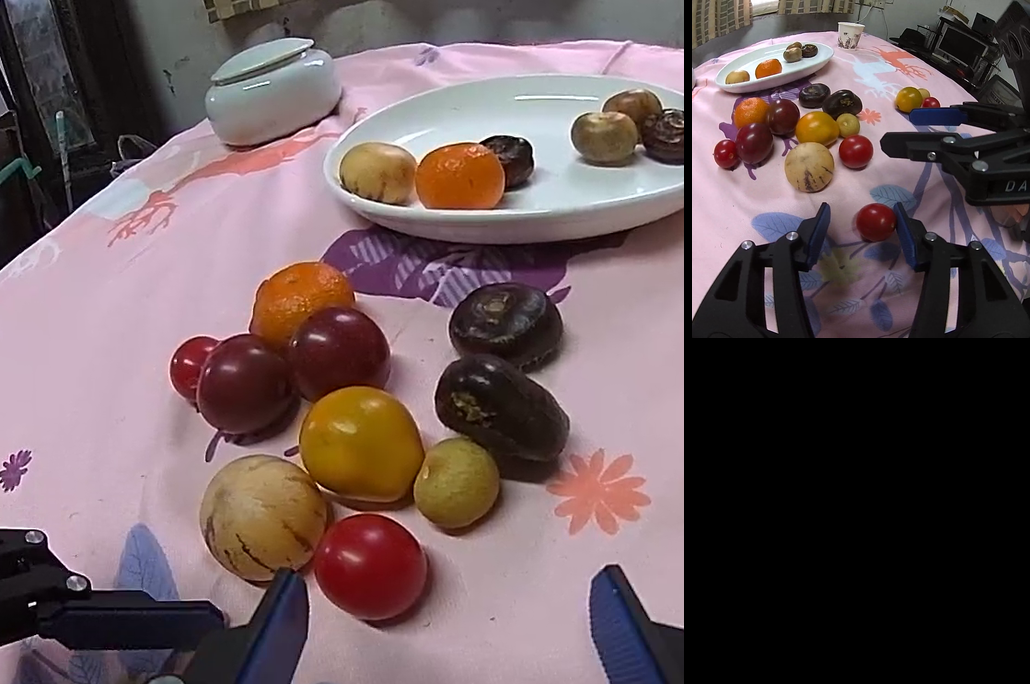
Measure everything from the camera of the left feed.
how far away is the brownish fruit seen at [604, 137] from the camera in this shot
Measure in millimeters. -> Around 298 mm.
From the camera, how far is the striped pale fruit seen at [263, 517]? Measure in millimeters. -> It's 163 mm away.
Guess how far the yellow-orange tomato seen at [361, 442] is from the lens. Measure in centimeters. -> 17.2 cm, roughly.
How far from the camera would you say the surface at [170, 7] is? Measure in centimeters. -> That's 137.6 cm.
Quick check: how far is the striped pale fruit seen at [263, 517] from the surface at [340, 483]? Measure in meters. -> I get 0.027 m.
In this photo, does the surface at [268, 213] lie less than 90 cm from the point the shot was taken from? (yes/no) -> Yes
